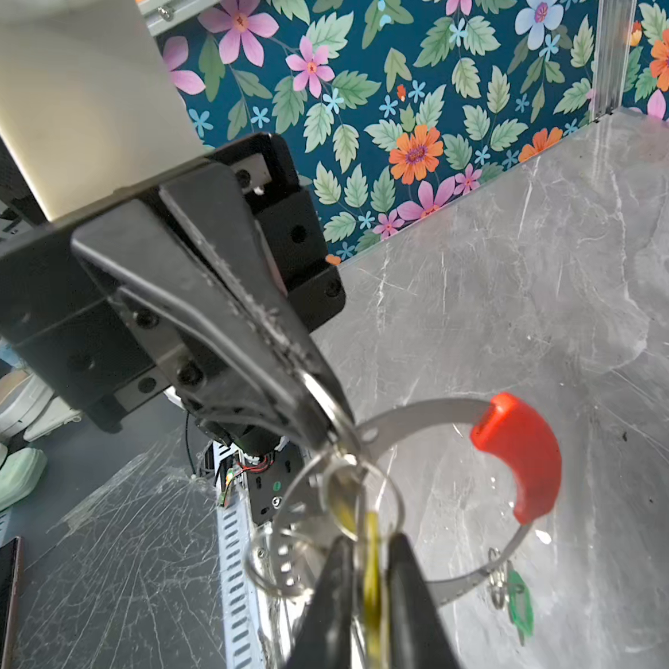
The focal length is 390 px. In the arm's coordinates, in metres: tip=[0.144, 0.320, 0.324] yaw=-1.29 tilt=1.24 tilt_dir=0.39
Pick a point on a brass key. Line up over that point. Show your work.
Brass key: at (371, 578)
Going straight down, the gripper lands at: (364, 552)
Gap right in the picture ≈ 0.005 m
Gap up in the picture ≈ -0.008 m
Picture right, in the arm's axes = (cos(yaw), sin(yaw)) = (cos(-1.29), sin(-1.29)) = (0.277, -0.961)
Picture up, in the arm's axes = (-sin(yaw), cos(yaw)) = (0.961, 0.277)
Move = gap right × picture right + gap up × picture up = 0.005 × (0.277, -0.961) + (-0.008) × (0.961, 0.277) = (-0.006, -0.007) m
Goal = tip + move = (0.144, 0.320) + (-0.006, -0.007) = (0.138, 0.313) m
Length of the move = √((-0.006)² + (-0.007)²) = 0.009 m
Lined up already (within 0.02 m)? 0.009 < 0.02, so yes
